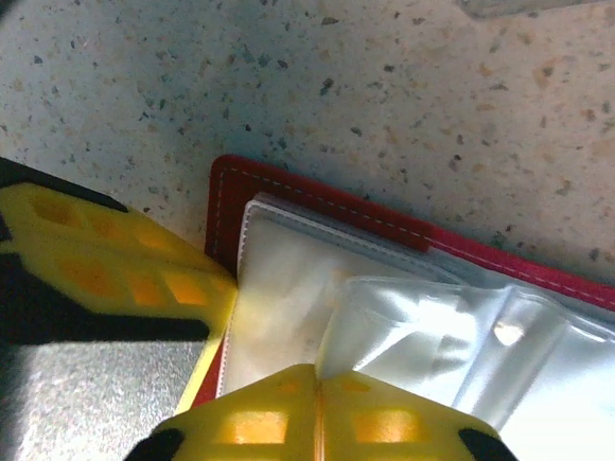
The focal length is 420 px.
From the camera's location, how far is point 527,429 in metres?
0.10

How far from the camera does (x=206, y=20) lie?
0.10 m

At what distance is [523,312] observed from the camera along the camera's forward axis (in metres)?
0.10

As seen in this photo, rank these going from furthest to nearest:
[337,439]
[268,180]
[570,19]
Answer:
[268,180] > [570,19] > [337,439]

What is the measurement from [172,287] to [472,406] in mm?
79

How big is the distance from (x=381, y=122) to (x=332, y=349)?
0.06 metres

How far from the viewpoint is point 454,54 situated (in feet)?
0.29

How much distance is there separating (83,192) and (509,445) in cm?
12.2

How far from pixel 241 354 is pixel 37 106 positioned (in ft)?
0.32

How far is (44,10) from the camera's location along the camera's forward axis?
0.378 ft

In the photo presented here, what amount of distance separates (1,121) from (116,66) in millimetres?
49

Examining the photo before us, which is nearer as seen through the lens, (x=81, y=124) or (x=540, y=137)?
(x=540, y=137)

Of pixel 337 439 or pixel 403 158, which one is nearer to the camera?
pixel 337 439

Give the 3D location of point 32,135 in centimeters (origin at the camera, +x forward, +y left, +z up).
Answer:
(12.9, 8.6, 3.0)

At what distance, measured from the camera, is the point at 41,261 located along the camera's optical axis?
68 millimetres

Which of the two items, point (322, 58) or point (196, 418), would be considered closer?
point (196, 418)

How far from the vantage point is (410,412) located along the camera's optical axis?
69 millimetres

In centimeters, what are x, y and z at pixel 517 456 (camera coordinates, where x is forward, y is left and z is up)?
(10.5, -5.4, -5.8)

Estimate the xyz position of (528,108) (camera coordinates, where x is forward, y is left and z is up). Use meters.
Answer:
(0.089, -0.048, 0.026)

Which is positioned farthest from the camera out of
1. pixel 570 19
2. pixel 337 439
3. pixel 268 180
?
pixel 268 180

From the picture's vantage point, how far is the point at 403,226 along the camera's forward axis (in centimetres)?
10.0

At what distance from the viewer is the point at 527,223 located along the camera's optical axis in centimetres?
9.6
